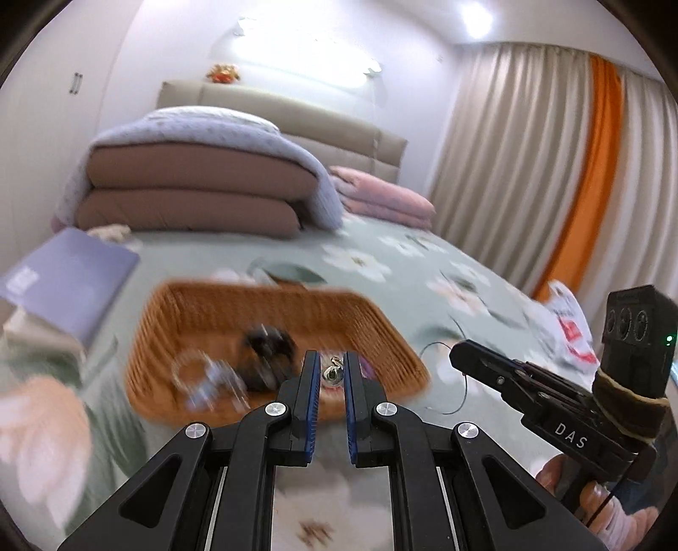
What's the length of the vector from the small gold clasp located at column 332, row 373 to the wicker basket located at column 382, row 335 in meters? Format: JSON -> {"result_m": 0.217}
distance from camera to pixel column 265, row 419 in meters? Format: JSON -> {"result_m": 0.073}
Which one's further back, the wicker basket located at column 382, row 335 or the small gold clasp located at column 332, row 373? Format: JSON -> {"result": "wicker basket"}
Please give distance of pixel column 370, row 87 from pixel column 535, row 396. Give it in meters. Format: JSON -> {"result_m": 2.300}
